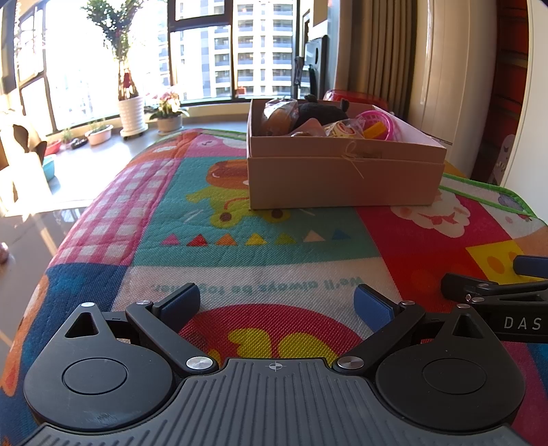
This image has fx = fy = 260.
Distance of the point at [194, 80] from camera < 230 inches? Yep
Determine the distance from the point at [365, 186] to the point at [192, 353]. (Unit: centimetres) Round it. 21 centimetres
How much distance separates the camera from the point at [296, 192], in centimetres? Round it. 23 centimetres
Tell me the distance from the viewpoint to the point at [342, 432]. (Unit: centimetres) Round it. 4 centimetres
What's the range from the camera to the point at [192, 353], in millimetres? 65 millimetres
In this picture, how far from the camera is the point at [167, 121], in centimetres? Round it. 226 centimetres
